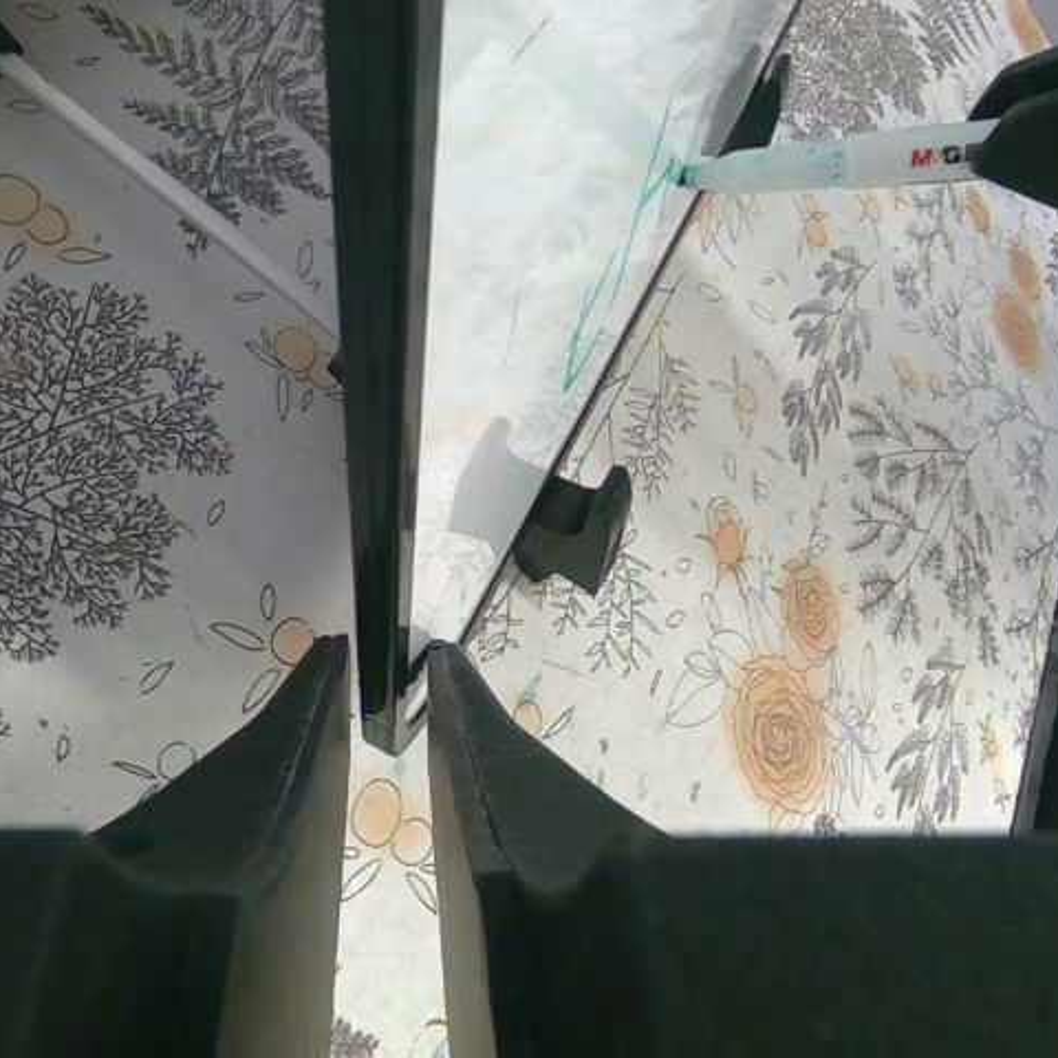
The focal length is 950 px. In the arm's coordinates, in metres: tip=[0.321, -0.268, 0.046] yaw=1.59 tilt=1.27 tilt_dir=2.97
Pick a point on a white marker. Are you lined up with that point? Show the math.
White marker: pixel (911, 155)
Going straight down, the gripper lands at: (288, 694)
Gap right in the image ≈ 0.074 m
Gap up in the image ≈ 0.091 m
Image right, in the arm's axes = (cos(yaw), sin(yaw)) = (cos(1.59), sin(1.59)) = (-0.019, 1.000)
Image up, in the arm's axes = (-sin(yaw), cos(yaw)) = (-1.000, -0.019)
Move = gap right × image right + gap up × image up = 0.074 × (-0.019, 1.000) + 0.091 × (-1.000, -0.019) = (-0.092, 0.072) m
Target = tip + move = (0.321, -0.268) + (-0.092, 0.072) = (0.229, -0.196) m
Length of the move = √((-0.092)² + 0.072²) = 0.117 m
Lined up (within 0.02 m)? 0.117 ≥ 0.02, so no
